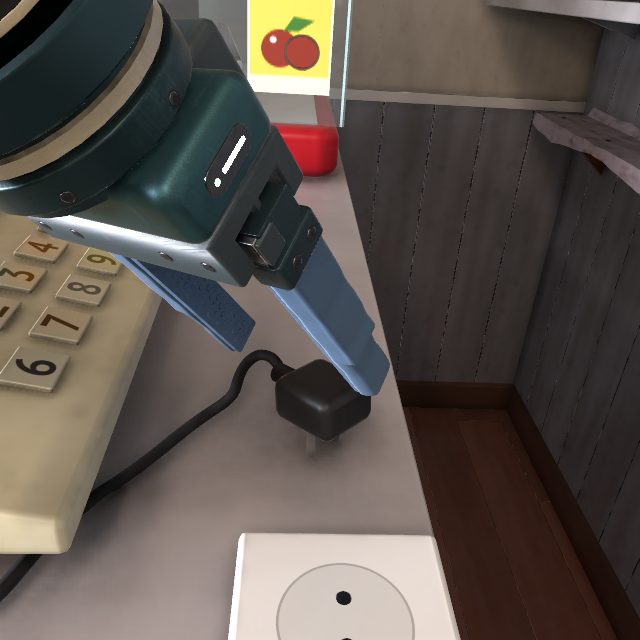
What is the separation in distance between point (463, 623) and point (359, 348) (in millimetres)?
1270

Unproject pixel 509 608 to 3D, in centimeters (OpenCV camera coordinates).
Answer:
(41.3, 62.8, 131.9)

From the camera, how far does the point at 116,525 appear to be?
0.27 m

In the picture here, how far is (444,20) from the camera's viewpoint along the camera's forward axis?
1.40 metres

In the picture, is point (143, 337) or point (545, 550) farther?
point (545, 550)

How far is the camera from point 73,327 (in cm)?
30.8

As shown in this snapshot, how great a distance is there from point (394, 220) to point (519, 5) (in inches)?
23.63

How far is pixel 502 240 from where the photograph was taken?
166.8cm

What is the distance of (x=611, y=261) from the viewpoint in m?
1.35

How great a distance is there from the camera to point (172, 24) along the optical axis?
0.14 meters

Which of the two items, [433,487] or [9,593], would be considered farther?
[433,487]

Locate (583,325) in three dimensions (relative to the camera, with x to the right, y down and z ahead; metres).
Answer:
(0.641, 0.013, 1.472)

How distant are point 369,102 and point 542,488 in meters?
1.11

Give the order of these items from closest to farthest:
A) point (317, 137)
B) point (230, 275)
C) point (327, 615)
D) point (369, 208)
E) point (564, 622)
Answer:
point (230, 275), point (327, 615), point (317, 137), point (564, 622), point (369, 208)

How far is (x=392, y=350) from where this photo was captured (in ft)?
6.01

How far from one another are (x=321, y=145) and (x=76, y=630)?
60.9 centimetres

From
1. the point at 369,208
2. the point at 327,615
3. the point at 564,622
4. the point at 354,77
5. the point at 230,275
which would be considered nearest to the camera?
the point at 230,275

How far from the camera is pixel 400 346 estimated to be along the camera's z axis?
6.005ft

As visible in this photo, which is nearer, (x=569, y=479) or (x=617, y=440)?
(x=617, y=440)

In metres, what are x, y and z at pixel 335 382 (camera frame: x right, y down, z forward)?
(0.008, 0.031, 0.298)

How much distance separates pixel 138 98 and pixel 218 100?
1.8 centimetres

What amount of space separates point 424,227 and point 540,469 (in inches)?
29.16

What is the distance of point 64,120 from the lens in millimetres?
121
